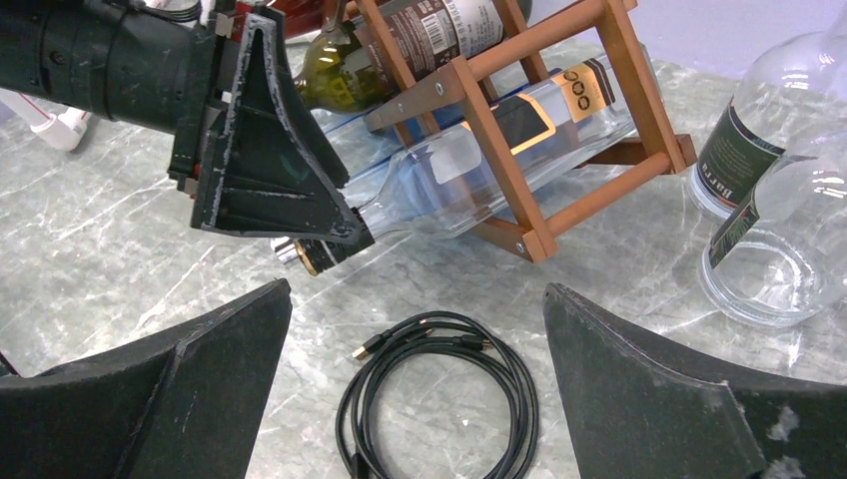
**If the black label at (736, 155) were spun around to face directly toward the wine bottle at (439, 195), which side of the picture would it be facing, left or right?**
left

**If the black label at (736, 155) started tipping sideways toward the wine bottle at (439, 195), which side of the black label at (736, 155), right or left as the camera sees it, would need a brace?**
left

